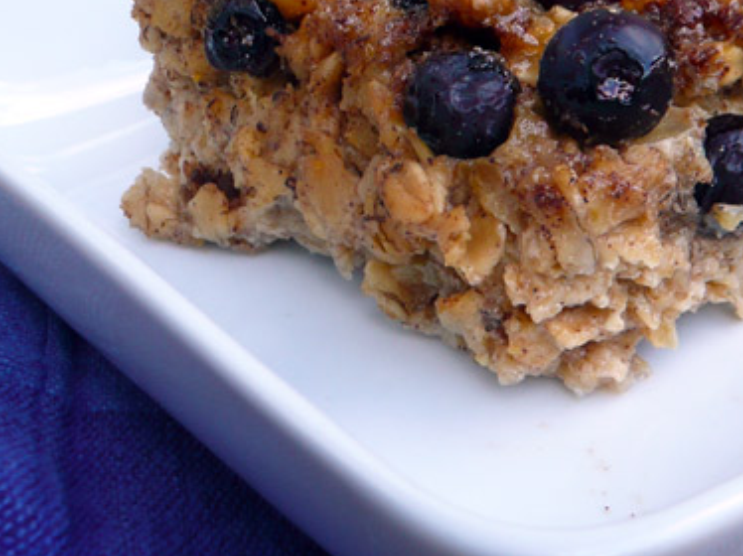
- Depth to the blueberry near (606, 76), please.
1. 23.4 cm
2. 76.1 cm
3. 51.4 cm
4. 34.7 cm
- 1.
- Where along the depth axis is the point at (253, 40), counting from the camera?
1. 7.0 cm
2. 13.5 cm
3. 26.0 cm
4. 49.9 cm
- 3.
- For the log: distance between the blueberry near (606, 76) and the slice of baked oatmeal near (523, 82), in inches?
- 0.5 in
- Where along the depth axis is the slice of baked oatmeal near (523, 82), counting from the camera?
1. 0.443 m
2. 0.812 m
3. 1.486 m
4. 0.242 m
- 4.
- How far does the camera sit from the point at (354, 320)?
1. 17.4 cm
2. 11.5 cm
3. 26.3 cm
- 3.
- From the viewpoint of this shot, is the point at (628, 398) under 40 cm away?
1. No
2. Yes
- 2.
